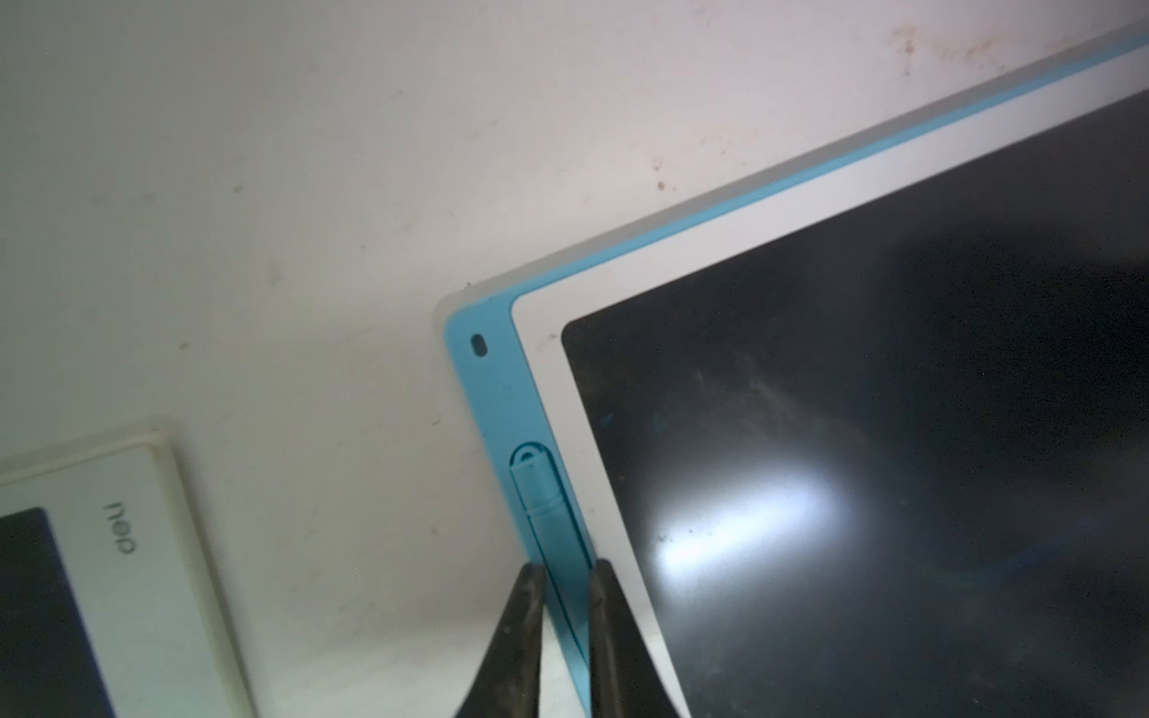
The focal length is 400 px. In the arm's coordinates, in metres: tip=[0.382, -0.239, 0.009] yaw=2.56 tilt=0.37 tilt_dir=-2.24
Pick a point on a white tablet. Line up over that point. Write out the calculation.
White tablet: at (823, 387)
Where the gripper would land: (568, 581)
Offset right in the image: about 0.059 m
Offset up in the image: about 0.043 m
Image right, in the arm's axes = (cos(yaw), sin(yaw)) = (cos(2.56), sin(2.56)) = (-0.836, 0.549)
Image up, in the arm's axes = (-sin(yaw), cos(yaw)) = (-0.549, -0.836)
Move = offset right * image right + offset up * image up = 0.059 * (-0.836, 0.549) + 0.043 * (-0.549, -0.836) = (-0.073, -0.004) m
New position = tip + move = (0.382, -0.239) + (-0.073, -0.004) = (0.309, -0.243) m
Length of the move = sqrt((-0.073)^2 + (-0.004)^2) = 0.073 m
Lined up already (within 0.02 m)? 0.073 >= 0.02, so no
